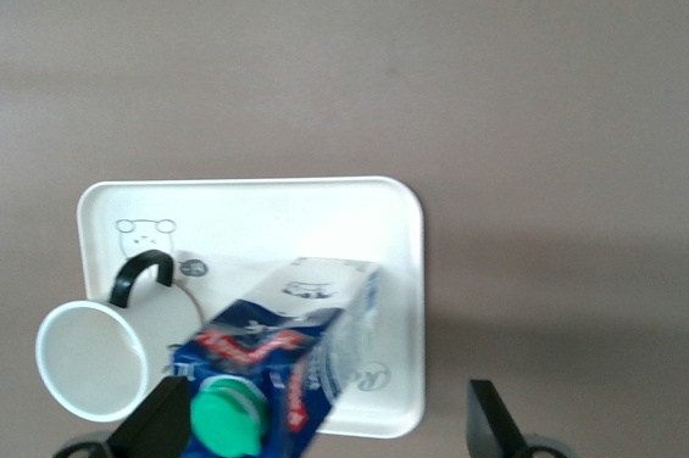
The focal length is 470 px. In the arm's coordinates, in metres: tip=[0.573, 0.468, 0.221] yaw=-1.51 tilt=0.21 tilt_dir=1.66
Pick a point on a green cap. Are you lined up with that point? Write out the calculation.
Green cap: at (229, 419)
Going straight down, the gripper lands at: (405, 261)
Gap right in the picture ≈ -0.051 m
Gap up in the picture ≈ -0.028 m
Picture right, in the arm's axes = (cos(yaw), sin(yaw)) = (cos(-1.51), sin(-1.51)) = (0.061, -0.998)
Picture up, in the arm's axes = (-sin(yaw), cos(yaw)) = (0.998, 0.061)
Move = gap right × picture right + gap up × picture up = -0.051 × (0.061, -0.998) + (-0.028) × (0.998, 0.061) = (-0.031, 0.049) m
Target = tip + move = (0.573, 0.468) + (-0.031, 0.049) = (0.542, 0.517) m
Length of the move = √((-0.031)² + 0.049²) = 0.058 m
Lined up (within 0.02 m)? 0.058 ≥ 0.02, so no
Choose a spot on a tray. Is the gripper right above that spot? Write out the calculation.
Tray: at (229, 230)
Going straight down, the gripper lands at: (405, 261)
Gap right in the picture ≈ -0.151 m
Gap up in the picture ≈ 0.022 m
Picture right, in the arm's axes = (cos(yaw), sin(yaw)) = (cos(-1.51), sin(-1.51)) = (0.061, -0.998)
Picture up, in the arm's axes = (-sin(yaw), cos(yaw)) = (0.998, 0.061)
Move = gap right × picture right + gap up × picture up = -0.151 × (0.061, -0.998) + 0.022 × (0.998, 0.061) = (0.013, 0.152) m
Target = tip + move = (0.573, 0.468) + (0.013, 0.152) = (0.586, 0.620) m
Length of the move = √(0.013² + 0.152²) = 0.153 m
Lined up (within 0.02 m)? 0.153 ≥ 0.02, so no
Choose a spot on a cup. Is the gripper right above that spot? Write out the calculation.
Cup: at (101, 348)
Going straight down, the gripper lands at: (405, 261)
Gap right in the picture ≈ -0.256 m
Gap up in the picture ≈ -0.077 m
Picture right, in the arm's axes = (cos(yaw), sin(yaw)) = (cos(-1.51), sin(-1.51)) = (0.061, -0.998)
Picture up, in the arm's axes = (-sin(yaw), cos(yaw)) = (0.998, 0.061)
Move = gap right × picture right + gap up × picture up = -0.256 × (0.061, -0.998) + (-0.077) × (0.998, 0.061) = (-0.092, 0.251) m
Target = tip + move = (0.573, 0.468) + (-0.092, 0.251) = (0.481, 0.719) m
Length of the move = √((-0.092)² + 0.251²) = 0.267 m
Lined up (within 0.02 m)? 0.267 ≥ 0.02, so no
